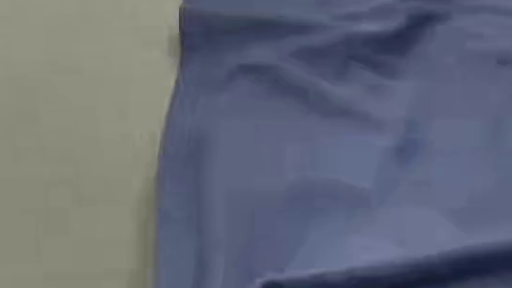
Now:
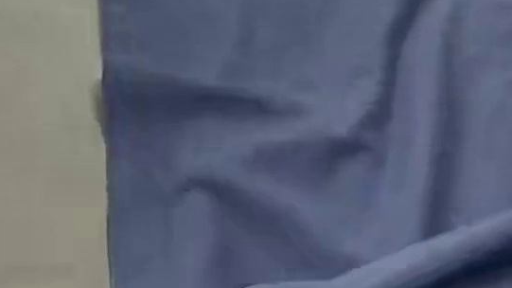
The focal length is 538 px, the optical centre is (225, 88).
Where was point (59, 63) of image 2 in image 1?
[157, 87]
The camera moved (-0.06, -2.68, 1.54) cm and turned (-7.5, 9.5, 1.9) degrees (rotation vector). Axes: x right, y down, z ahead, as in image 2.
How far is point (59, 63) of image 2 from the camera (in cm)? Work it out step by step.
In image 1: (157, 87)
Lens distortion: small
Without the rotation = (157, 87) rotated by (7.5, -9.5, -1.9) degrees = (61, 19)
Disparity in y = 19 - 63 = -44 px
Pixels from centre = 19 - 88 = -69 px
Depth = (focal length * move down - pixels from centre * move ahead) / disparity = (538 * (-2.68) - (-69) * 1.54) / (-44) = (-1441.84 - (-106.26)) / (-44) = -1335.58 / (-44) = 30.4 cm
